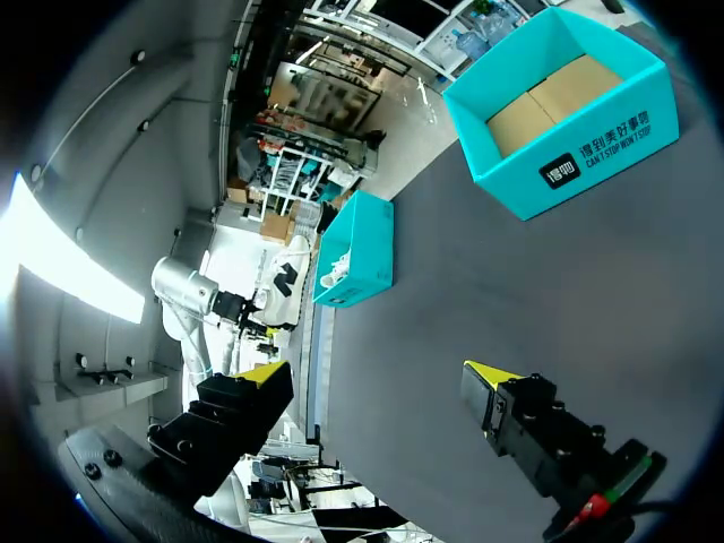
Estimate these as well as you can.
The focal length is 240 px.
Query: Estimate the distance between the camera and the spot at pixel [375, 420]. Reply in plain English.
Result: Roughly 61cm from the viewpoint.
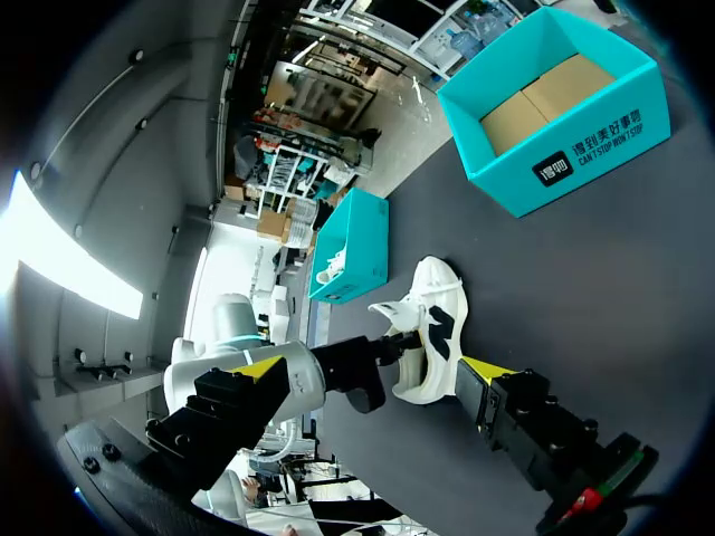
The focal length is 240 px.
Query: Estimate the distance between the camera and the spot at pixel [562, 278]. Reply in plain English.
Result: Roughly 26cm from the viewpoint.
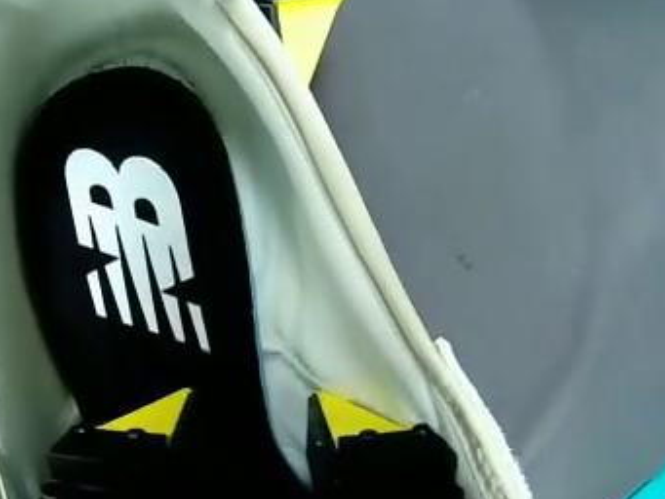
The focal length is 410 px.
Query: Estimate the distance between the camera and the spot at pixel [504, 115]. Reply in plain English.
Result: Roughly 16cm from the viewpoint.
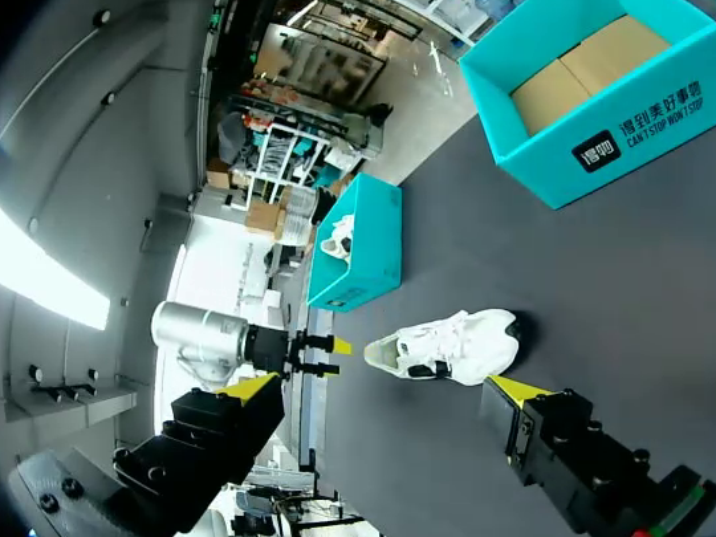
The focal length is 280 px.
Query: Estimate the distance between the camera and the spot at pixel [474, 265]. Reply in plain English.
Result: Roughly 46cm from the viewpoint.
